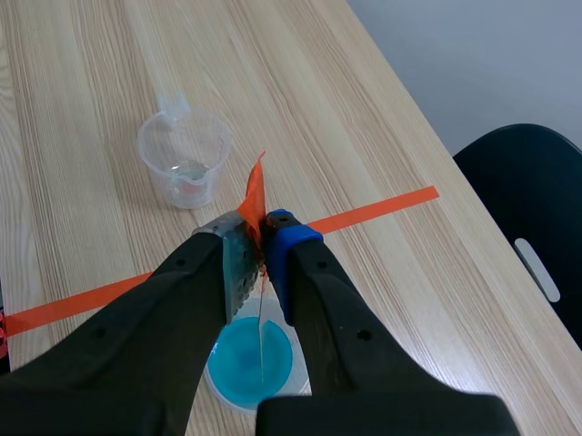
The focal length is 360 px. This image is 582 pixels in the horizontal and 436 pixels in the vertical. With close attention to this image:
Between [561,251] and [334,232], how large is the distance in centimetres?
35.0

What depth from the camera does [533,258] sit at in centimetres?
59.6

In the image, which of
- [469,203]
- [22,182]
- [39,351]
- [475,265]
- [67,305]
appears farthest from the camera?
[469,203]

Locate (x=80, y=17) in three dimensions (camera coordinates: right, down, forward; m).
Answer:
(-0.325, -0.298, 0.527)

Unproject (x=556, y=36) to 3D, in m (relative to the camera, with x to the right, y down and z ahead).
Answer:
(0.586, -0.404, 0.790)

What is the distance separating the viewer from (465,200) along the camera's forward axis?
1.719 ft

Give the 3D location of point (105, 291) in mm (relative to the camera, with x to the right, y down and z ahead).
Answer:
(-201, 79, 371)

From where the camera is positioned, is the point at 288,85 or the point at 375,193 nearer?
the point at 375,193

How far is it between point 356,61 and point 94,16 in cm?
42.0

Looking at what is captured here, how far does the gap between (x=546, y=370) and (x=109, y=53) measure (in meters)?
0.72

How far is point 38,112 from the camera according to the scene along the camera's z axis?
1.462 feet

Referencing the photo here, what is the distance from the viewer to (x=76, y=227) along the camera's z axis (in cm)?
39.4

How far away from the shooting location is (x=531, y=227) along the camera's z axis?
55.0 centimetres

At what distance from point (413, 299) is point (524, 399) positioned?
6.66 inches

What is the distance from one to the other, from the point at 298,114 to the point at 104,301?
1.163ft

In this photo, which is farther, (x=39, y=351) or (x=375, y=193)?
(x=375, y=193)

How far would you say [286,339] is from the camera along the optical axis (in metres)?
0.36

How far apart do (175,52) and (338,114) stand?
26.7cm

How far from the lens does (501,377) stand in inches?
16.50

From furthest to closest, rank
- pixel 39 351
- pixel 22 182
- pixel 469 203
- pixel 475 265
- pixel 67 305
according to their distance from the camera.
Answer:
pixel 469 203
pixel 475 265
pixel 22 182
pixel 67 305
pixel 39 351

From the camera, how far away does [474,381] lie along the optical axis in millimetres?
410

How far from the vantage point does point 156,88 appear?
1.637ft

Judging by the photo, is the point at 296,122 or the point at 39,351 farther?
the point at 296,122
